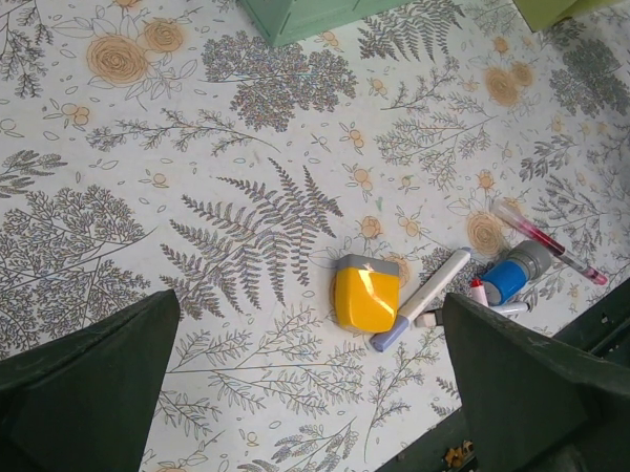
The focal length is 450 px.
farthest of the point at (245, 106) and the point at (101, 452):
point at (245, 106)
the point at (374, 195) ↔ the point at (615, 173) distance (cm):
32
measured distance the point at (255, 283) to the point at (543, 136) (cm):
35
